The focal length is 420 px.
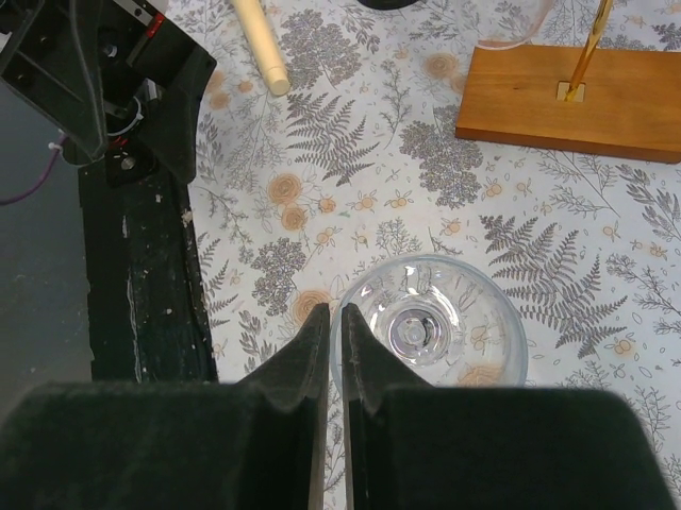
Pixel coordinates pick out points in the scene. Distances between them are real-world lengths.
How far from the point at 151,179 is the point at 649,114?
55.2 cm

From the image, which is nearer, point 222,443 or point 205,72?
point 222,443

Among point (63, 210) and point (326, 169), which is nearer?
point (326, 169)

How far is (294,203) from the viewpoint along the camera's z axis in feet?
1.526

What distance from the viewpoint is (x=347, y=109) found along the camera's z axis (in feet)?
1.634

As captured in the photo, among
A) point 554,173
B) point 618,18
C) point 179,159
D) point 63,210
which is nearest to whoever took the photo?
point 179,159

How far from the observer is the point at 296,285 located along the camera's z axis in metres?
0.429

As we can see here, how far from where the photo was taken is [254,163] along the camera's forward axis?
497 mm

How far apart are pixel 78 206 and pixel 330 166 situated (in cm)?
33.1

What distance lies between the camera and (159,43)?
33.7 cm

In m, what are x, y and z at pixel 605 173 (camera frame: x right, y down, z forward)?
(0.260, -0.085, 0.406)

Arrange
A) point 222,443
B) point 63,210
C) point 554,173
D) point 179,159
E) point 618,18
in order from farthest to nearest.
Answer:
point 63,210
point 618,18
point 554,173
point 179,159
point 222,443

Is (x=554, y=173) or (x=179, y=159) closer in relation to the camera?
(x=179, y=159)

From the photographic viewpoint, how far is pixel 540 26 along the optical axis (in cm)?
48.7

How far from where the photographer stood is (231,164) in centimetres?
50.4

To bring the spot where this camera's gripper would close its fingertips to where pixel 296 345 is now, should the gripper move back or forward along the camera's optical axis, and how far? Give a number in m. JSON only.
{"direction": "back", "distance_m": 0.047}

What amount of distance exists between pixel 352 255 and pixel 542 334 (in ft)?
0.623

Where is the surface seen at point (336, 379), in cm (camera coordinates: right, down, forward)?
(-0.4, 11.1, 38.4)

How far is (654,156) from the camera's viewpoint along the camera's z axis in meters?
0.393

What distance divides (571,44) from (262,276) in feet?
1.425

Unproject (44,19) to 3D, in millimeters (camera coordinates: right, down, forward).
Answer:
(-188, -152, 262)

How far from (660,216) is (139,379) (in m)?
0.528

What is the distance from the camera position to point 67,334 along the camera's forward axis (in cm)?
46.4

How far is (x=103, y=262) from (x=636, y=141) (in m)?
0.579

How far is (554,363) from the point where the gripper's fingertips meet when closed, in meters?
0.285

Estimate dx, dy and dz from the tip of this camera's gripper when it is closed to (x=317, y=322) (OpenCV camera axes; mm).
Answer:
(-5, -1, -27)

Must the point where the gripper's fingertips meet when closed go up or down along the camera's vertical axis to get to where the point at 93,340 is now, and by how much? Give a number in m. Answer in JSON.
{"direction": "down", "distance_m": 0.069}
